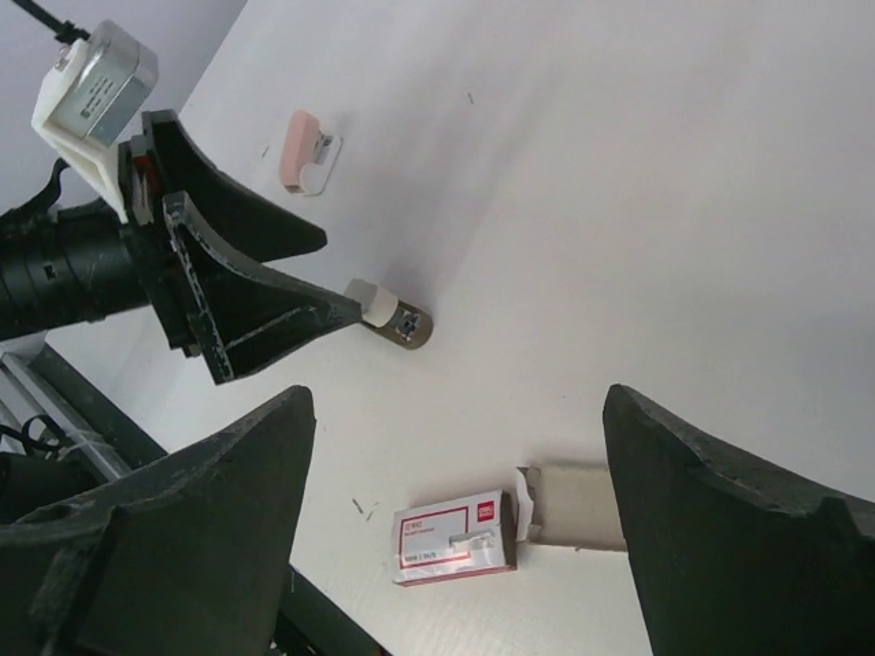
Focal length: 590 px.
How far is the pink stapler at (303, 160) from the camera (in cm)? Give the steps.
True span ≈ 6.3 cm
Opposite edges: (291, 192), (319, 124)
Span in pixels = sqrt((319 - 291)^2 + (192 - 124)^2) = 74 px
Distance from the camera = focal length * true span / span in pixels = 590 * 6.3 / 74 = 50.2 cm
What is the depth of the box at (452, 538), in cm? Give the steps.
True span ≈ 3.7 cm
Opposite edges: (447, 502), (458, 576)
Span in pixels = sqrt((458 - 447)^2 + (576 - 502)^2) = 75 px
Distance from the camera = focal length * true span / span in pixels = 590 * 3.7 / 75 = 29.1 cm
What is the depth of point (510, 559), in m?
0.29
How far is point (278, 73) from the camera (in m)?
0.62
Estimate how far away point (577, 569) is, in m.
0.28
